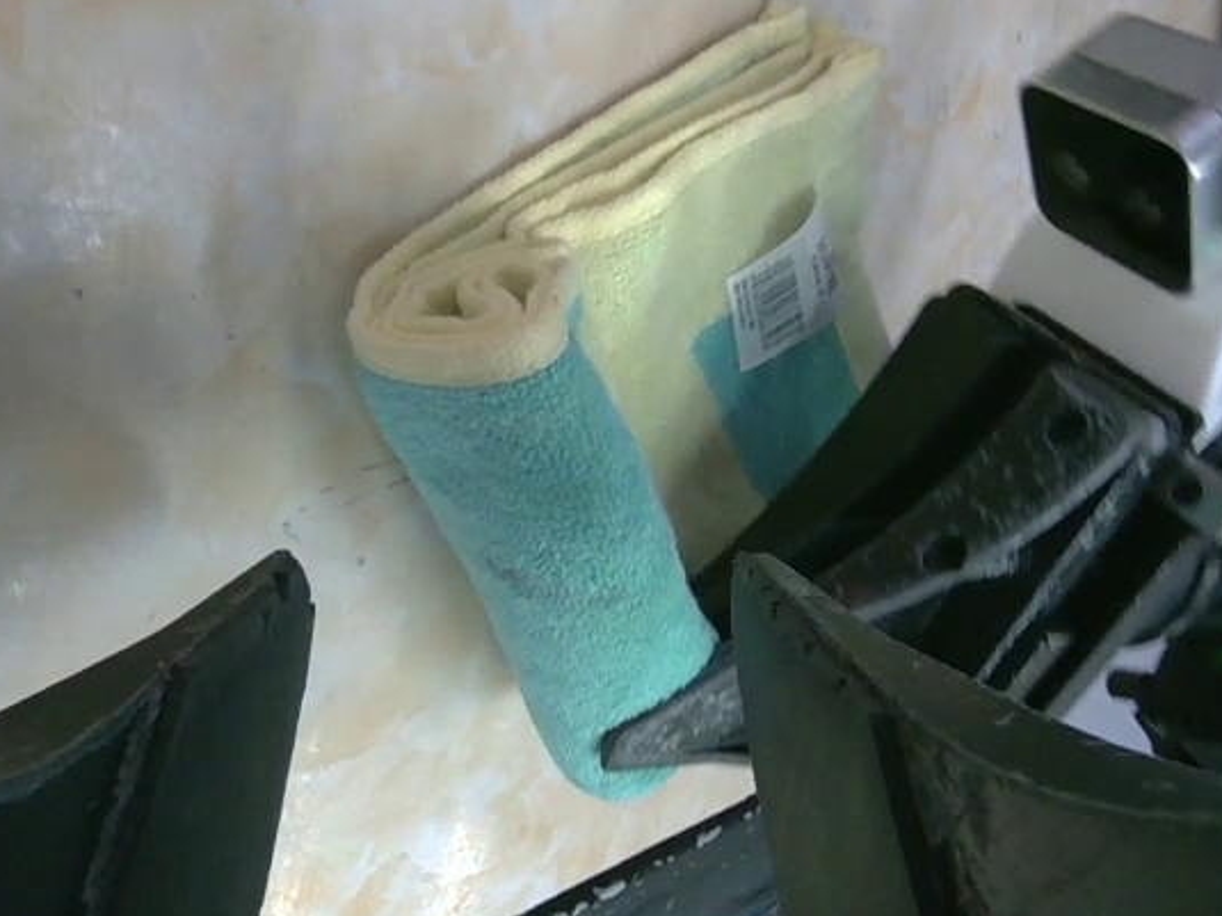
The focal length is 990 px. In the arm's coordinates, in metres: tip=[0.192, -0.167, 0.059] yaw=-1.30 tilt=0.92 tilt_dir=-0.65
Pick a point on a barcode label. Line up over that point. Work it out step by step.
Barcode label: pixel (782, 284)
Where the gripper would land: (322, 487)
Gap right in the picture ≈ 0.126 m
Gap up in the picture ≈ 0.022 m
Picture right, in the arm's axes = (cos(yaw), sin(yaw)) = (cos(-1.30), sin(-1.30)) = (0.267, -0.964)
Picture up, in the arm's axes = (-sin(yaw), cos(yaw)) = (0.964, 0.267)
Move = gap right · picture right + gap up · picture up = 0.126 · (0.267, -0.964) + 0.022 · (0.964, 0.267) = (0.055, -0.116) m
New position = tip + move = (0.192, -0.167) + (0.055, -0.116) = (0.247, -0.283) m
Distance to move = √(0.055² + (-0.116)²) = 0.128 m
Lined up before moving (within 0.02 m)? 0.128 ≥ 0.02, so no
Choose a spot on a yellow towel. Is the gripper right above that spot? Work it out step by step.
Yellow towel: pixel (713, 165)
Where the gripper would land: (322, 487)
Gap right in the picture ≈ 0.092 m
Gap up in the picture ≈ 0.052 m
Picture right, in the arm's axes = (cos(yaw), sin(yaw)) = (cos(-1.30), sin(-1.30)) = (0.267, -0.964)
Picture up, in the arm's axes = (-sin(yaw), cos(yaw)) = (0.964, 0.267)
Move = gap right · picture right + gap up · picture up = 0.092 · (0.267, -0.964) + 0.052 · (0.964, 0.267) = (0.075, -0.075) m
New position = tip + move = (0.192, -0.167) + (0.075, -0.075) = (0.267, -0.242) m
Distance to move = √(0.075² + (-0.075)²) = 0.106 m
Lined up (within 0.02 m)? 0.106 ≥ 0.02, so no
